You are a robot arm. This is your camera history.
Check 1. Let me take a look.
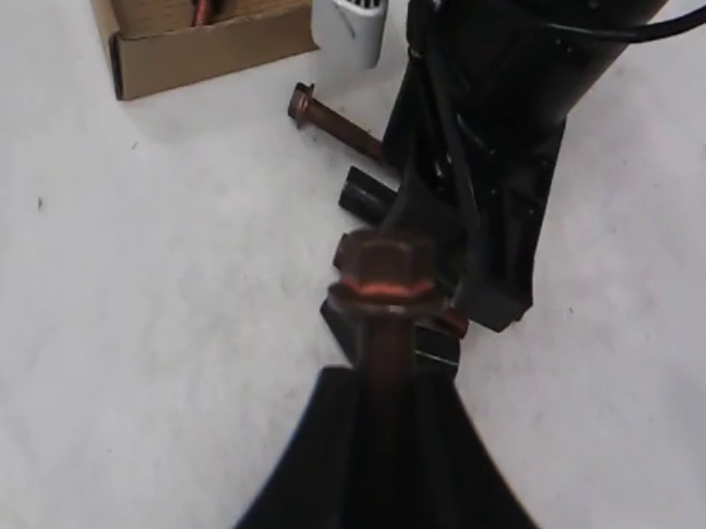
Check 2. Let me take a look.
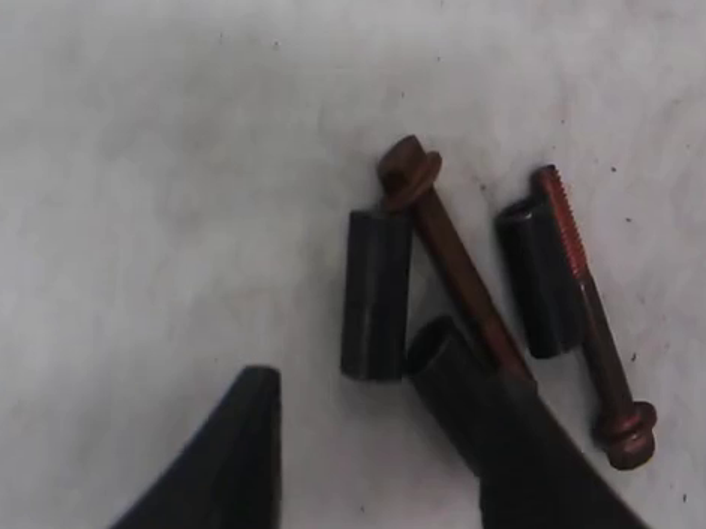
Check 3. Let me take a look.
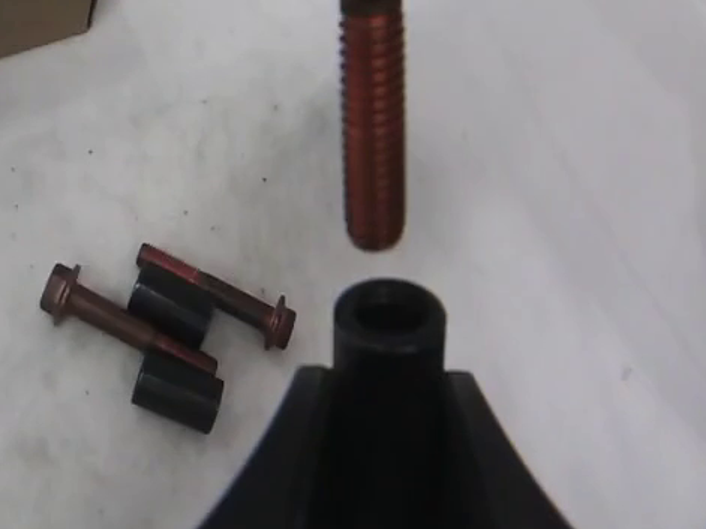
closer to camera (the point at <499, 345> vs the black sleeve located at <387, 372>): the black sleeve located at <387, 372>
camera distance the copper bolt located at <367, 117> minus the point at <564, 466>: -226mm
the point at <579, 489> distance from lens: 323mm
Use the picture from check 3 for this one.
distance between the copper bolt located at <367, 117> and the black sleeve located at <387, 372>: 34mm
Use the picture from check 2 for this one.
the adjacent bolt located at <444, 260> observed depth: 171mm
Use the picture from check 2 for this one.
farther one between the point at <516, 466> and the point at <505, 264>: the point at <505, 264>
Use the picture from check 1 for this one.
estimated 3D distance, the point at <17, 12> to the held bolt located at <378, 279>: 288mm
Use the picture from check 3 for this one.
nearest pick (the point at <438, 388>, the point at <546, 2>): the point at <438, 388>
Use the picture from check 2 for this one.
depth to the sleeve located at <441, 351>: 162mm
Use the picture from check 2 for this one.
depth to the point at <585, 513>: 85mm
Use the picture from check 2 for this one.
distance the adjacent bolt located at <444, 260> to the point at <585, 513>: 91mm
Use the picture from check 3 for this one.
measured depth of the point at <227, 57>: 342mm
